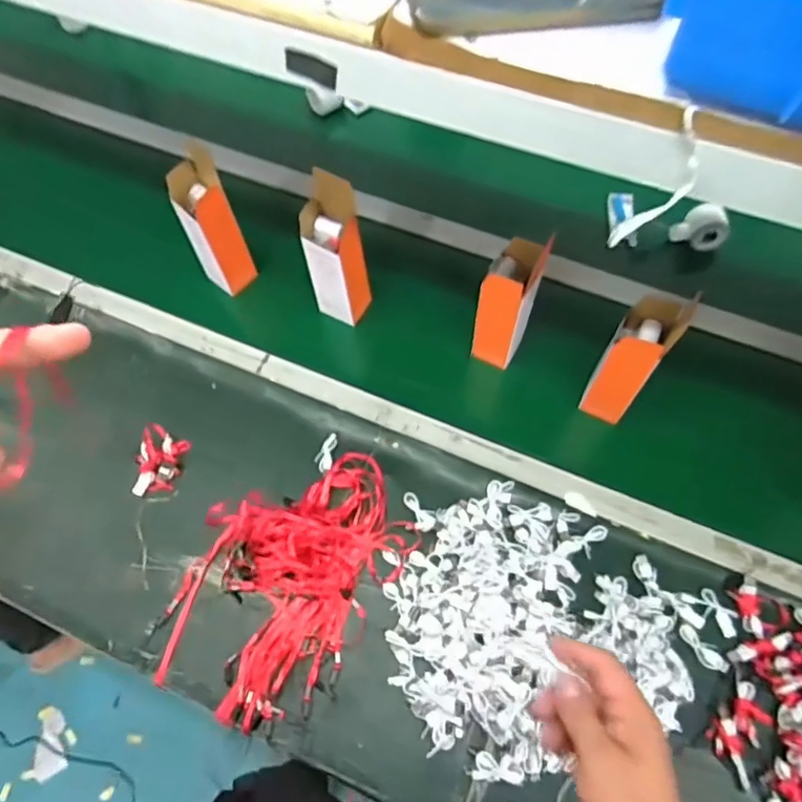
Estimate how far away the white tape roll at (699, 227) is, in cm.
95.3
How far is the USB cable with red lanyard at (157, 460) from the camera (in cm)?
82.6
